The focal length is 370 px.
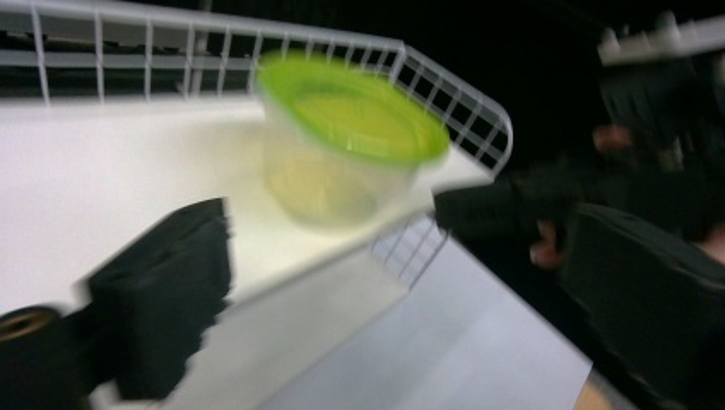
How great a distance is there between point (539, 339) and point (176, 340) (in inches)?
21.44

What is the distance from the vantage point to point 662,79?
0.174 meters

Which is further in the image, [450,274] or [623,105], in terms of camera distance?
[450,274]

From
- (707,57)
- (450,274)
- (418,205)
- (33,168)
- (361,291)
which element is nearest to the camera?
(707,57)

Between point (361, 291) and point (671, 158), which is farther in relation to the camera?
point (361, 291)

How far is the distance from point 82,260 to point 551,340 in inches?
21.70

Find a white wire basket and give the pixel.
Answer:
[462, 94]

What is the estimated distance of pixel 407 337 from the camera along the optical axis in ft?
1.397

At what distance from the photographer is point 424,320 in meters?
0.455

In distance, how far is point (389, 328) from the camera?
42.4cm

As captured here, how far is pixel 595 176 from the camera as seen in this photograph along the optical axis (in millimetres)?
192

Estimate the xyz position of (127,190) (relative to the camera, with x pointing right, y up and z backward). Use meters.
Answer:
(-0.123, 0.008, -0.192)

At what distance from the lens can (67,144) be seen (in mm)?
204

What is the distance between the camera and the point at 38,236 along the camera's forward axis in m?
0.155

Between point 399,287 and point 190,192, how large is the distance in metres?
0.310

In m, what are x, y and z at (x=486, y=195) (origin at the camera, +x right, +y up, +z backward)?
(0.065, 0.005, -0.196)

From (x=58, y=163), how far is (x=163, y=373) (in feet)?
0.604

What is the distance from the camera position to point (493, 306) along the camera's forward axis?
20.54 inches

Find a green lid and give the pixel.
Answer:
(351, 128)
